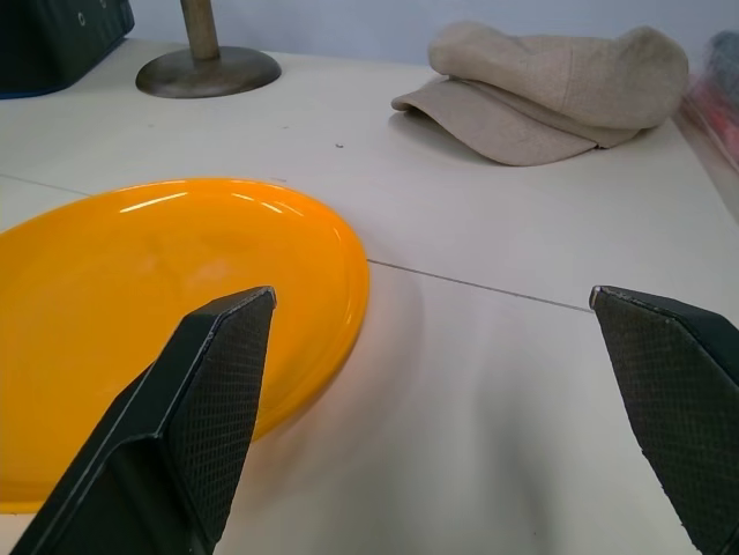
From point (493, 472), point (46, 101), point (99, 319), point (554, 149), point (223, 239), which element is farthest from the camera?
point (46, 101)

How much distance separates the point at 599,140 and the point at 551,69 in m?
0.070

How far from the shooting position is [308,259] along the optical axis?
9.56 inches

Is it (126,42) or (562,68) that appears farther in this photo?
(126,42)

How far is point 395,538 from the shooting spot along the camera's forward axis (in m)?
0.142

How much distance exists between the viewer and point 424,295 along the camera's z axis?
0.766 ft

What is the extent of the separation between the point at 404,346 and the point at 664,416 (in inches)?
5.21

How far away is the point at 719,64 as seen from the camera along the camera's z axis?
0.366m

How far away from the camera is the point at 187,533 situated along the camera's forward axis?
0.064 metres

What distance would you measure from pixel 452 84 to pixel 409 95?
0.041 m

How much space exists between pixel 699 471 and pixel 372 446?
0.114 meters

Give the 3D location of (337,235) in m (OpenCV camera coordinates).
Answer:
(-0.014, -0.023, 0.252)

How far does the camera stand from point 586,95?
360 mm

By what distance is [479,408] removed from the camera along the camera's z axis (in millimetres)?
181

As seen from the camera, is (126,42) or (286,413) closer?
(286,413)

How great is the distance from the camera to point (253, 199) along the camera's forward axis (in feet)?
0.915

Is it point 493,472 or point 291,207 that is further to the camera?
point 291,207

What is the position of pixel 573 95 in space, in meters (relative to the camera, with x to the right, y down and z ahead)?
(0.166, -0.144, 0.358)

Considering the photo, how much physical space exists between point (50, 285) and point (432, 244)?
20.9 cm

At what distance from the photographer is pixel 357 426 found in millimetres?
174

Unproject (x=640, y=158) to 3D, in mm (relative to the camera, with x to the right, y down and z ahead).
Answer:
(220, -94, 358)

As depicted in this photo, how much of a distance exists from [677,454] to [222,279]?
20.8 centimetres

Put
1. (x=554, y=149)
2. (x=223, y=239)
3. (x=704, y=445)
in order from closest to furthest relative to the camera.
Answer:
(x=704, y=445) → (x=223, y=239) → (x=554, y=149)
